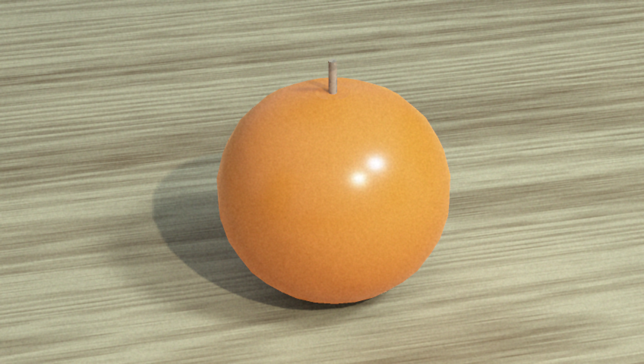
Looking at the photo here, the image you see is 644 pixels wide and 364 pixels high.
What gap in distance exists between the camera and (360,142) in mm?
367

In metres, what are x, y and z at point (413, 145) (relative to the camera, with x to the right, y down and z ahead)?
(0.026, -0.011, 0.375)

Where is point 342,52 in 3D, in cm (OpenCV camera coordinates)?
(0.9, -5.6, 56.9)

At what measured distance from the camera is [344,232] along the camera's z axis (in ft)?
1.20

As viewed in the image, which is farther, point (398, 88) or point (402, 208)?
point (398, 88)

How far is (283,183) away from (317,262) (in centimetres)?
2.5

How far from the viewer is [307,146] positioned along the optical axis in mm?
367

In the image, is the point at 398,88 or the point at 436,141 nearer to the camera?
the point at 436,141

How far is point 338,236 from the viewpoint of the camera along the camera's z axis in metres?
0.37

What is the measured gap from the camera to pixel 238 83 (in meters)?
0.54

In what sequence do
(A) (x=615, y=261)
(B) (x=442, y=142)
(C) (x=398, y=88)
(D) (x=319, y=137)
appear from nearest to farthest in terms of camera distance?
1. (D) (x=319, y=137)
2. (A) (x=615, y=261)
3. (B) (x=442, y=142)
4. (C) (x=398, y=88)

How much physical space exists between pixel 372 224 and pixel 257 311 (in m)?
0.06

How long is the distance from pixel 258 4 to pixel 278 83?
0.295 feet

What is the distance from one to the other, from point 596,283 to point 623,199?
0.184ft

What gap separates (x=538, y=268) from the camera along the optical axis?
1.373 feet

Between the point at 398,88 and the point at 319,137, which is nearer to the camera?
the point at 319,137

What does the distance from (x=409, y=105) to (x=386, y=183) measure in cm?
3.4

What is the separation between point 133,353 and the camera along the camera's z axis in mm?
382

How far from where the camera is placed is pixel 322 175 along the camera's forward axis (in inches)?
14.32

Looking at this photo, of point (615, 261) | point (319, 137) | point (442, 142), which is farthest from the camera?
point (442, 142)

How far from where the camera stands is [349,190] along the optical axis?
0.36 m

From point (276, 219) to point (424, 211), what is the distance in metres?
0.04

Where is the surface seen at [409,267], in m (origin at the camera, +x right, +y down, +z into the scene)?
(0.026, 0.025, 0.383)
